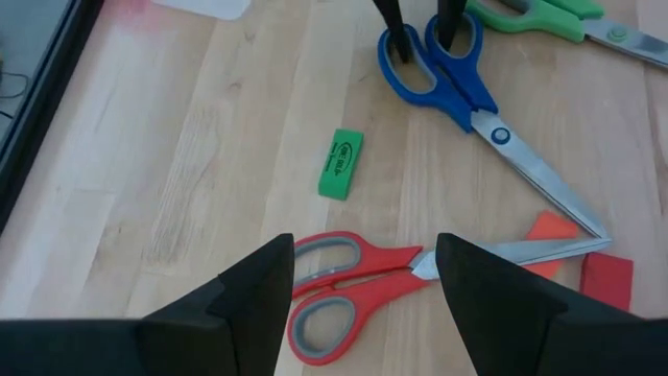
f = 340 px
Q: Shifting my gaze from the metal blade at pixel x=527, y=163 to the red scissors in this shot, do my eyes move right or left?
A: Left
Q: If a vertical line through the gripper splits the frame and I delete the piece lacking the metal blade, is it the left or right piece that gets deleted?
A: Left
